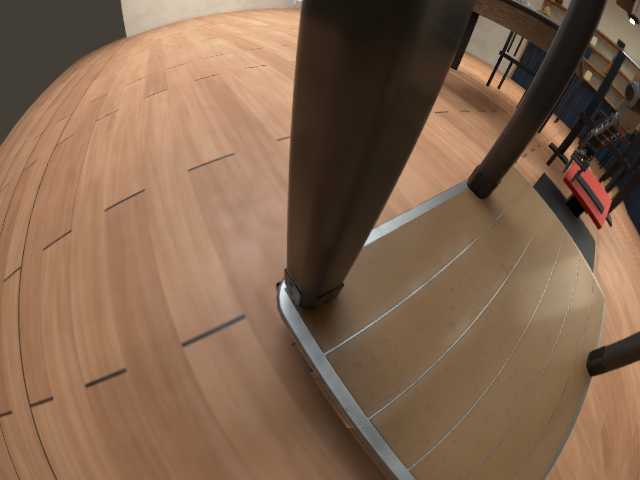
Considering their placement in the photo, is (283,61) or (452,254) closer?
(452,254)

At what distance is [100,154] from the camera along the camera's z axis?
1.811 ft

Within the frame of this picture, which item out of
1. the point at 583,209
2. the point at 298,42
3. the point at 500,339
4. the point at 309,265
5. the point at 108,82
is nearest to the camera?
the point at 298,42

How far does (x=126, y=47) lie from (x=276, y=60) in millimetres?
2741

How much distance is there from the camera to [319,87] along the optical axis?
0.072 meters

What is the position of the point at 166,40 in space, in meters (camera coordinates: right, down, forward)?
(-1.610, -2.092, 1.533)

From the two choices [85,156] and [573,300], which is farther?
[85,156]

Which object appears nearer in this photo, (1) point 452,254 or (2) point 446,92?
(1) point 452,254

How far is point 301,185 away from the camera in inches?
4.71

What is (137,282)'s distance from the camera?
1.234 ft

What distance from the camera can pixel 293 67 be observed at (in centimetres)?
99.7

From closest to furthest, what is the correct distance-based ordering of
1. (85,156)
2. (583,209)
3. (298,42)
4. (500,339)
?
1. (298,42)
2. (500,339)
3. (85,156)
4. (583,209)

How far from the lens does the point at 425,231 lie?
0.345m

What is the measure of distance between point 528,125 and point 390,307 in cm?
37.3

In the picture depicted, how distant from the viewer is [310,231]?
0.136m

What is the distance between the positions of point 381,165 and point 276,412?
378 millimetres

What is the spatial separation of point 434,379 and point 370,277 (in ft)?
0.503

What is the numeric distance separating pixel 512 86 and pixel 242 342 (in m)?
4.928

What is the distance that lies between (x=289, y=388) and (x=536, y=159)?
1634mm

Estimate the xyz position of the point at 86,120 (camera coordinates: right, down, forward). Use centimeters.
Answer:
(-114.7, -58.7, 67.4)

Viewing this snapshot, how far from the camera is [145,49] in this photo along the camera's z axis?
4.534 feet

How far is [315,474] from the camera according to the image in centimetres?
25.2

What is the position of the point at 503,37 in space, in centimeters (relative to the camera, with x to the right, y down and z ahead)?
(420.7, -464.2, 292.3)
